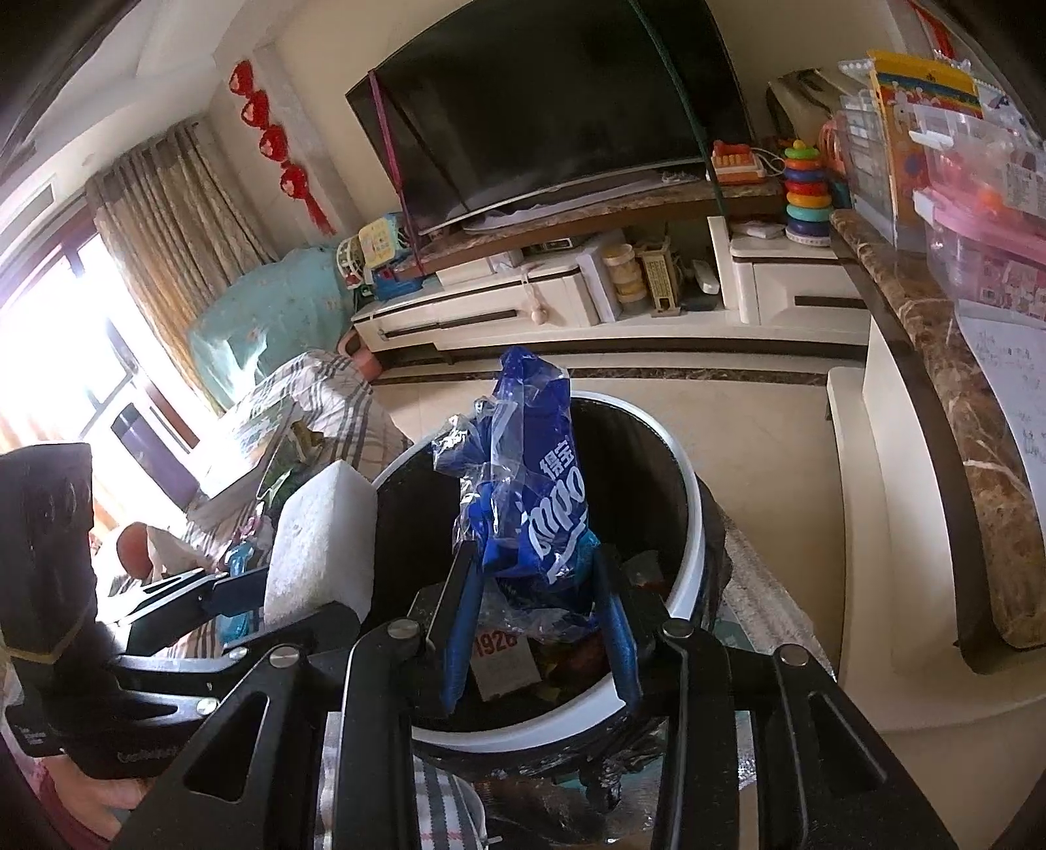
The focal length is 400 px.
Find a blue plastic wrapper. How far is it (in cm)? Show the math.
Position in the image: (514, 452)
Endpoints: (461, 508), (584, 486)
Span in the image = sqrt((584 - 461)^2 + (508 - 486)^2) = 125 px
Real span: about 3.9 cm
Distance from the camera = focal length * real span / span in the image = 400 * 3.9 / 125 = 12.5 cm
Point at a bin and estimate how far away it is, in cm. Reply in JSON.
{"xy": [641, 482], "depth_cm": 23.6}
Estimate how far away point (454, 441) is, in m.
0.140
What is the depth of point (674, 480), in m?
0.181
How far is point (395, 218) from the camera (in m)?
1.361
